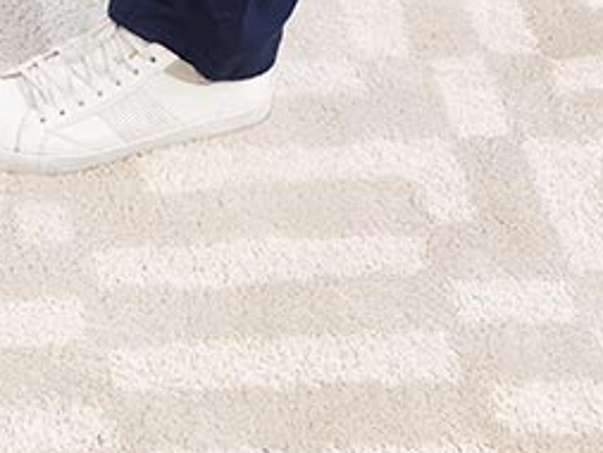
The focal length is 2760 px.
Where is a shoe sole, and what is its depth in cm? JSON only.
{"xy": [79, 160], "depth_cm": 222.9}
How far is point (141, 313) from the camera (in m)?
2.13
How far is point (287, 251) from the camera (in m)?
2.18
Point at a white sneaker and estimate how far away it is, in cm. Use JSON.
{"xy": [91, 106], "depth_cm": 222.6}
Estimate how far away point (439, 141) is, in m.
2.28
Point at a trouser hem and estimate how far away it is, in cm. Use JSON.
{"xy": [191, 44], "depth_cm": 218.8}
